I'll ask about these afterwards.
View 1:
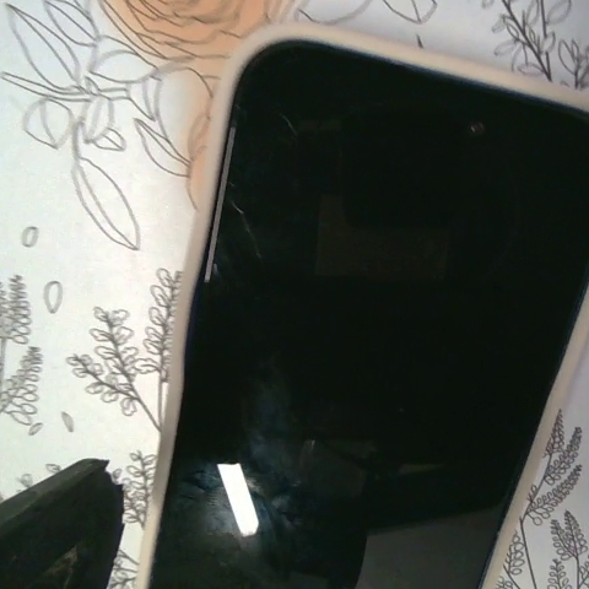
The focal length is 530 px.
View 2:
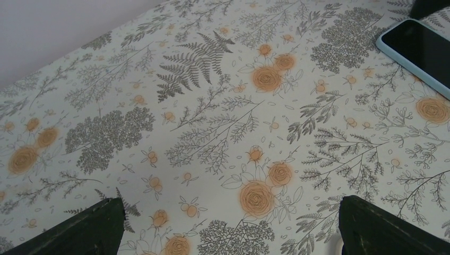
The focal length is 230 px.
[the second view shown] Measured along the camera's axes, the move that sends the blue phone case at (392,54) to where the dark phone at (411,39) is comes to 30 mm to the right, 23 mm up and 3 mm forward.
